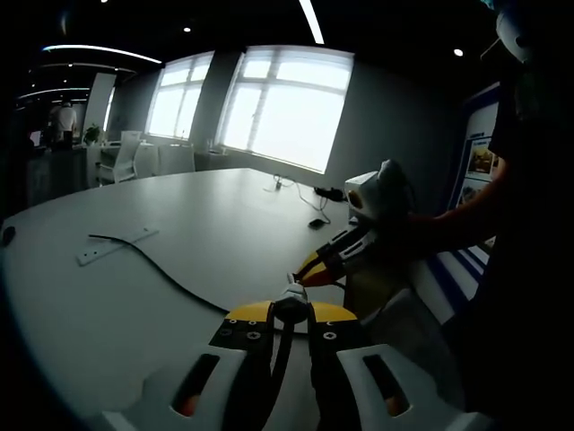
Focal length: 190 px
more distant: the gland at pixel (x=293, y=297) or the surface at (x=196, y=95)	surface at (x=196, y=95)
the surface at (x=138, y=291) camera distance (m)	0.27
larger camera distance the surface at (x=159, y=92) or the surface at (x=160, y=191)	surface at (x=159, y=92)
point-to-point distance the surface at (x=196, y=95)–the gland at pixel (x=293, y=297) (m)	3.86
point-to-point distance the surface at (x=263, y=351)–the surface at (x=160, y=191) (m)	0.98
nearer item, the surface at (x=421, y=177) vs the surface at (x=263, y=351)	surface at (x=263, y=351)
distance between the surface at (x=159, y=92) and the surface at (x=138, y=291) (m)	5.00
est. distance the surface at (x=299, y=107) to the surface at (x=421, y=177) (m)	1.81
